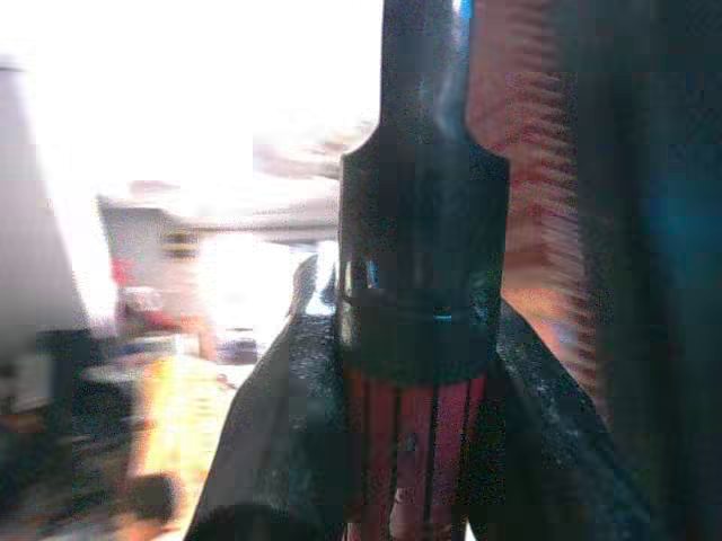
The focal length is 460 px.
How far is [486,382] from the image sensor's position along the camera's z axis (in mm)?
63

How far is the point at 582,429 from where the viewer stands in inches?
2.19

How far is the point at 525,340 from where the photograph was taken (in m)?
0.065

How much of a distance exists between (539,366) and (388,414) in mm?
21

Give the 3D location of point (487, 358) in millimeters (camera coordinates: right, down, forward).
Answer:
(17, 12, 62)

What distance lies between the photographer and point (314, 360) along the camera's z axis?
6.2cm

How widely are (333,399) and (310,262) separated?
3.7cm

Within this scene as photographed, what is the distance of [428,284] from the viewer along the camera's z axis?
0.188 ft

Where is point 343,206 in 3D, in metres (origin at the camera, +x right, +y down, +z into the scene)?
(-0.003, -0.009, 0.062)

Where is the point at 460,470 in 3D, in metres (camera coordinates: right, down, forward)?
(0.013, 0.028, 0.064)

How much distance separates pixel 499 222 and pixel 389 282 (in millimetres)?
16

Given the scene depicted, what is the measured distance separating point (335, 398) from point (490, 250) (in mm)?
28

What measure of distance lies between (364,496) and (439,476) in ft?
0.038

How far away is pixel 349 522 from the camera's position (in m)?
0.071

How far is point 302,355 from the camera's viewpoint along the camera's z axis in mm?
63

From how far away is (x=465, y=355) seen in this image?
0.197 feet

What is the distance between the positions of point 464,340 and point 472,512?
0.026m

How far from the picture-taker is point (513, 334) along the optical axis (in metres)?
0.066
